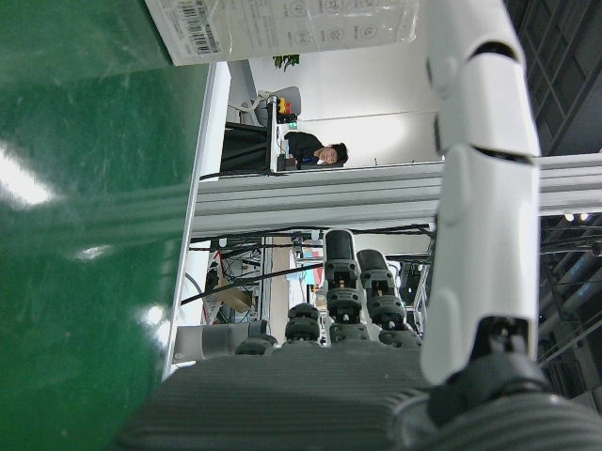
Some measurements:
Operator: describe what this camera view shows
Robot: A sideways view from a robot's wrist of black-tipped robotic fingers and a white segmented part beside a shiny green surface, with a white printed package at the top and a person in dark clothes in the background.
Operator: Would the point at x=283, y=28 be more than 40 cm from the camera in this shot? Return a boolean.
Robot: false
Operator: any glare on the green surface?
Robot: yes, several bright reflections
